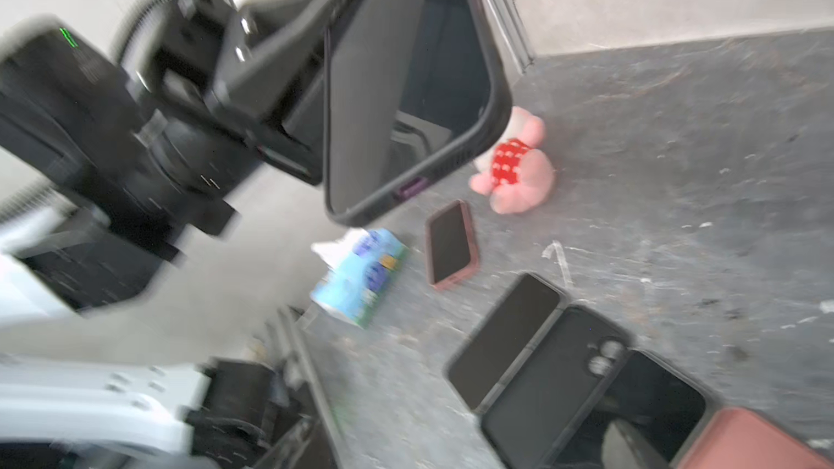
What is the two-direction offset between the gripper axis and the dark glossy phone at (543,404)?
Move the gripper 7cm right and 20cm down.

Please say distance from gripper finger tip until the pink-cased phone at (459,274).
The pink-cased phone at (459,274) is 41cm away.

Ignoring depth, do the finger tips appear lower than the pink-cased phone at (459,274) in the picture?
Yes.

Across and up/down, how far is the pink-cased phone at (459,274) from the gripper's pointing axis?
The gripper should go 1cm left and 19cm down.

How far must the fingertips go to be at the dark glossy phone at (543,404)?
Around 27cm to the dark glossy phone at (543,404).

